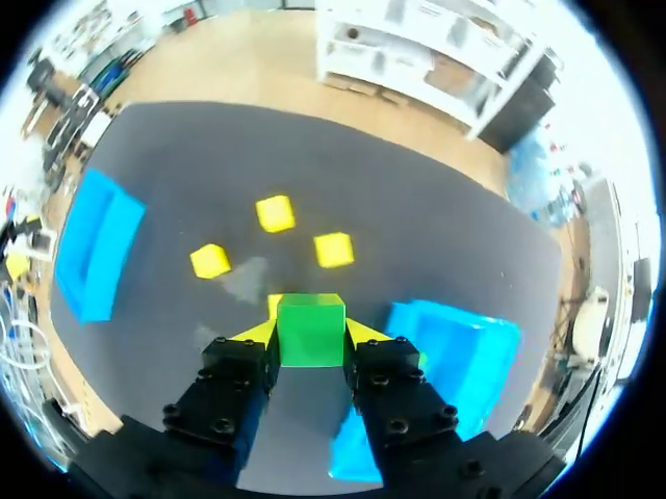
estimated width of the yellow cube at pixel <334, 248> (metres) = 0.037
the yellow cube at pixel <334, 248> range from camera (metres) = 0.224
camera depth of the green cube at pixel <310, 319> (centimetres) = 10.0
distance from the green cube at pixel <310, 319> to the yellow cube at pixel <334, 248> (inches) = 5.1
